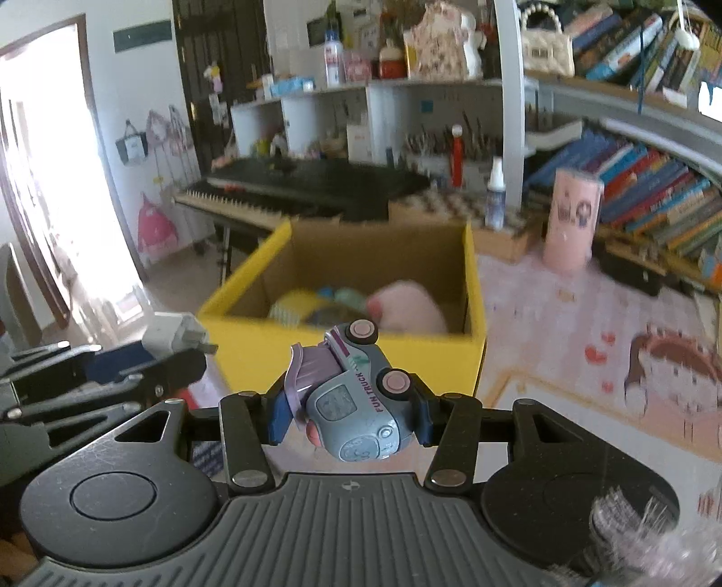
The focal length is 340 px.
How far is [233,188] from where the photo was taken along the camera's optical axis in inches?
39.41

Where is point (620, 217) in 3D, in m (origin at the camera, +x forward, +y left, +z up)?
(0.496, -0.541, 0.165)

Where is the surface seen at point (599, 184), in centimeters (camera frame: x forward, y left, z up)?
(37.5, -37.0, 17.0)

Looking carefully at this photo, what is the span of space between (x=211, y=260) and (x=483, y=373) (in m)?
2.322

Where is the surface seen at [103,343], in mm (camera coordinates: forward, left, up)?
(1641, 1493, -264)

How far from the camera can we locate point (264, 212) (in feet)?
2.594

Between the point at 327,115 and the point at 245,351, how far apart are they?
3.711 feet

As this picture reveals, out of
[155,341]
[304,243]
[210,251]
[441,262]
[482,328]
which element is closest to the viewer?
[155,341]

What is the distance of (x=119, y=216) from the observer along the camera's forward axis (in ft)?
6.361

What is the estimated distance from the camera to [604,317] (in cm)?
37.5

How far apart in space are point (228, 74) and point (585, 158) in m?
1.804

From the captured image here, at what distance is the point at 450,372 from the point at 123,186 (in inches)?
97.74

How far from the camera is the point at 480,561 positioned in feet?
0.116

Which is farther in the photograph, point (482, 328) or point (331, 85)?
point (331, 85)

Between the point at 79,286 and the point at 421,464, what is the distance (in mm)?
3283

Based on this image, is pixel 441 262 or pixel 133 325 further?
pixel 133 325

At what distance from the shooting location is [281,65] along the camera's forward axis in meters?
1.198

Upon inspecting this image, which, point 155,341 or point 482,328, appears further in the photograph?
point 482,328

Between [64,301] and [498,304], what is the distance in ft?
9.407

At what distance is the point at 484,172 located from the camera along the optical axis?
29.38 inches

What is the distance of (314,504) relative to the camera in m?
0.048

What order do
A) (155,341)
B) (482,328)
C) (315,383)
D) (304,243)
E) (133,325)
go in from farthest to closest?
(133,325) → (304,243) → (482,328) → (155,341) → (315,383)

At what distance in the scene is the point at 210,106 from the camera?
5.805ft
